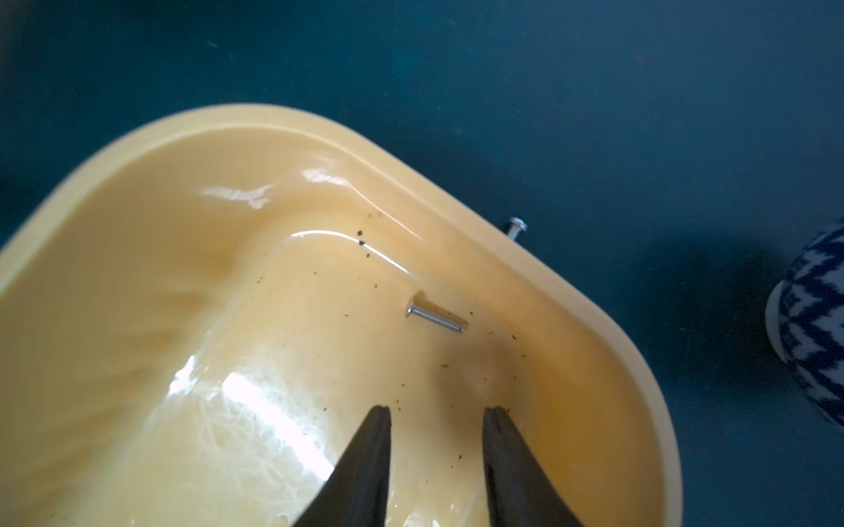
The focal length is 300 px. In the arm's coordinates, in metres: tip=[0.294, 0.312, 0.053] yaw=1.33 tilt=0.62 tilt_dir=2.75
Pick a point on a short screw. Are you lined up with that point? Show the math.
Short screw: at (431, 316)
Spot straight below the gripper: (420, 393)
Error right in the image ≈ 0.004 m
Error up in the image ≈ 0.031 m
Image right, in the arm's axes = (cos(yaw), sin(yaw)) = (cos(1.33), sin(1.33)) = (0.238, 0.971)
Image up, in the arm's axes = (-sin(yaw), cos(yaw)) = (-0.971, 0.238)
Move = error right · image right + error up · image up = 0.004 · (0.238, 0.971) + 0.031 · (-0.971, 0.238) = (-0.029, 0.011) m
Goal = tip + move = (0.294, 0.312) + (-0.029, 0.011) = (0.265, 0.323) m
Length of the move = √((-0.029)² + 0.011²) = 0.031 m
Lined up (within 0.02 m)? 0.031 ≥ 0.02, so no
